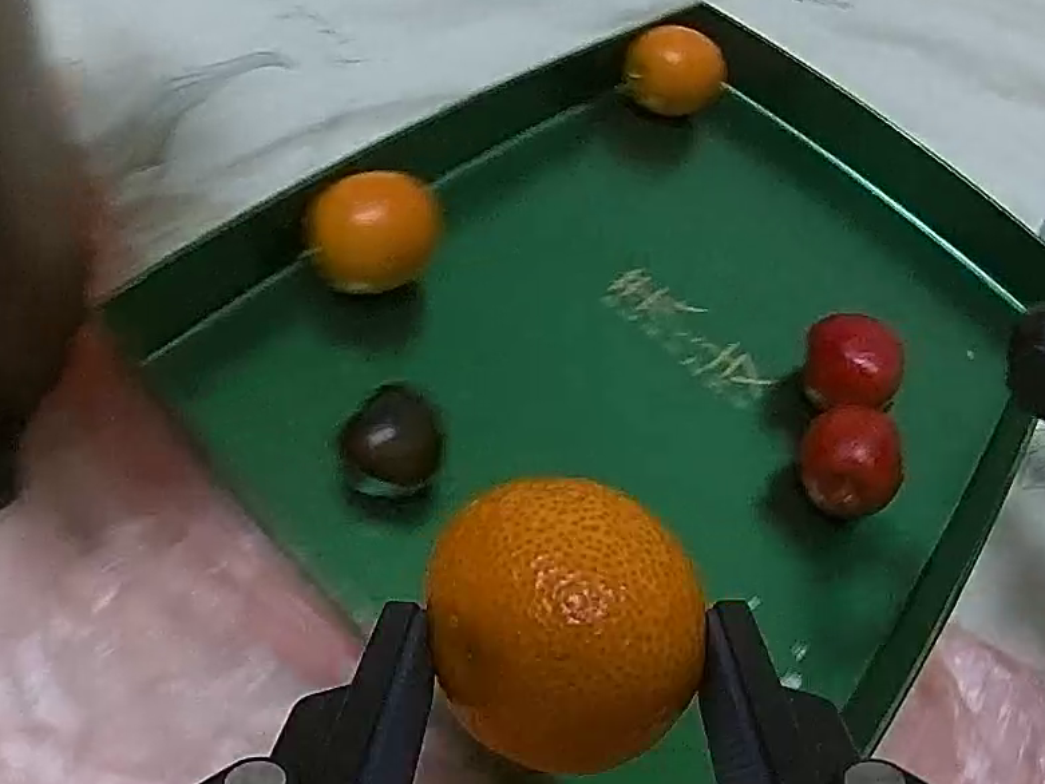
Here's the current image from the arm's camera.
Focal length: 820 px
Prompt: Say whether the orange seen at 565,606 appears up or down from the green tray seen at 609,316 in the image.
Response: down

Prompt: Is a gripper opening of 0.07 m wide enough to fit around the orange seen at 565,606?
Response: yes

Prompt: With the camera as the reference point, is the orange seen at 565,606 closer or farther than the green tray seen at 609,316?
Response: closer

